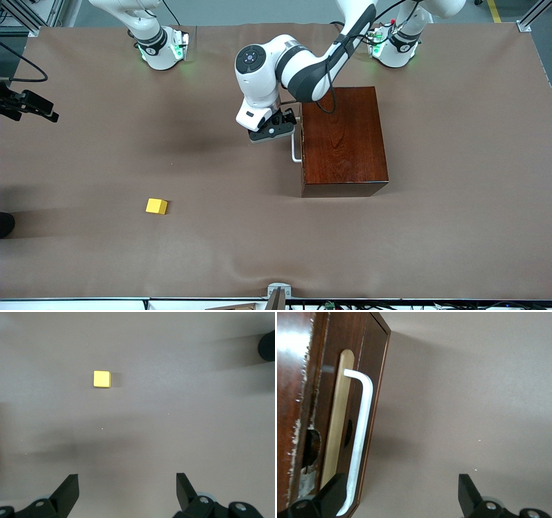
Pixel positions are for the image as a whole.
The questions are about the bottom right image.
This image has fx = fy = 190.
| fingertip plane to the handle at (x=360, y=429) | 4.3 centimetres |
| the handle at (x=360, y=429) L/R | Left |
